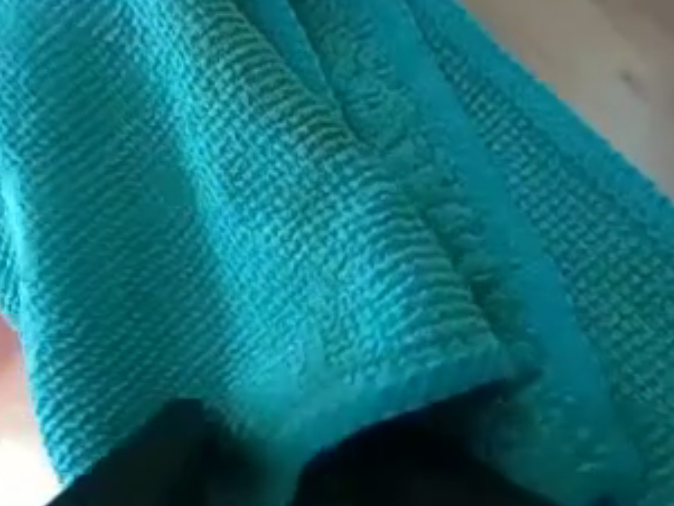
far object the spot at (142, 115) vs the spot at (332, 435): the spot at (142, 115)
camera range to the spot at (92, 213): 105 mm
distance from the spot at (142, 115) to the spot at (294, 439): 55 mm
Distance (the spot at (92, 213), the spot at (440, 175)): 50 mm
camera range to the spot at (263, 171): 98 mm
